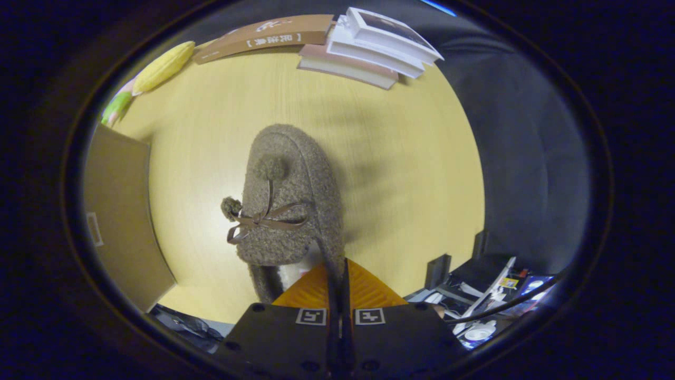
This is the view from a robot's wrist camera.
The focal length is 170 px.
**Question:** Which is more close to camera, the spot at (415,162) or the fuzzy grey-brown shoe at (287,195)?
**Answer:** the fuzzy grey-brown shoe at (287,195)

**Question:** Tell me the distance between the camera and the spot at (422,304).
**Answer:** 64 mm

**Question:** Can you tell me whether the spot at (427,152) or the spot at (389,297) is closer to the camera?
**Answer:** the spot at (389,297)

